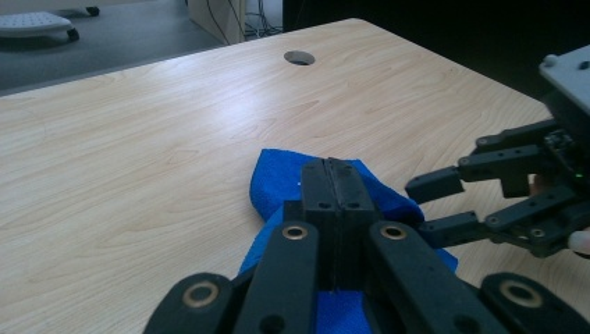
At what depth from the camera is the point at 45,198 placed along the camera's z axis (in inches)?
9.44

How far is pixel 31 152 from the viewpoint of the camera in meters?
0.270

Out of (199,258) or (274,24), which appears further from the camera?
(274,24)

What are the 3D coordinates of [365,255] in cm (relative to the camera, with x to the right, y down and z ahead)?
(1.8, 2.3, 7.8)

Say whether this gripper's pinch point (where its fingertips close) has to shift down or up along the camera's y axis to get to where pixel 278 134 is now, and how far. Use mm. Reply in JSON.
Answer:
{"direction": "up", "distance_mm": 43}

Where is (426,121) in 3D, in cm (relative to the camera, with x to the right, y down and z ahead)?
(16.9, -5.9, 39.0)

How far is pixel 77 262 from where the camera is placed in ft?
0.682

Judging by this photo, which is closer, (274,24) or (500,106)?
(500,106)

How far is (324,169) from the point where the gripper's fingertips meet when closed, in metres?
0.012

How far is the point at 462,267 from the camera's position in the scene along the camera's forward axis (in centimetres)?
24.4

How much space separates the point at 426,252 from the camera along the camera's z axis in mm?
64

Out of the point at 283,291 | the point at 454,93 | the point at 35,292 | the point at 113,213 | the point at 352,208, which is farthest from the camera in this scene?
the point at 454,93

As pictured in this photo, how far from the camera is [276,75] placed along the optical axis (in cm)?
42.4

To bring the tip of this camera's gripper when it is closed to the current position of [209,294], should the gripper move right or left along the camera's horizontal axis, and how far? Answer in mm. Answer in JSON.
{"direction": "left", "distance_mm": 27}

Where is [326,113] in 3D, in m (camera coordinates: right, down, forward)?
(0.038, -0.066, 0.374)

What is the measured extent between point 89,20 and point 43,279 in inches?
81.45

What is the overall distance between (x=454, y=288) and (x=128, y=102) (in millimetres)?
371

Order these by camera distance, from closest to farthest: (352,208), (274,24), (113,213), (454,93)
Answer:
(352,208)
(113,213)
(454,93)
(274,24)

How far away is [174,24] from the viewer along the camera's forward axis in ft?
6.043

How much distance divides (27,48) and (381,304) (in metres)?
1.994

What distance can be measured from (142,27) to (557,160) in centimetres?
207.1

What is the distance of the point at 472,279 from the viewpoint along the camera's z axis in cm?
23.8

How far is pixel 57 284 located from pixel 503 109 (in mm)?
548

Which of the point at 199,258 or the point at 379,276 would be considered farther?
the point at 199,258

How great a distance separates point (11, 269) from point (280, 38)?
0.457m

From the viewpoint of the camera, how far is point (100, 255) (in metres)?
0.213

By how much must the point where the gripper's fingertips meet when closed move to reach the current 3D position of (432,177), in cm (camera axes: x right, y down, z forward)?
(9.6, 0.1, 11.9)
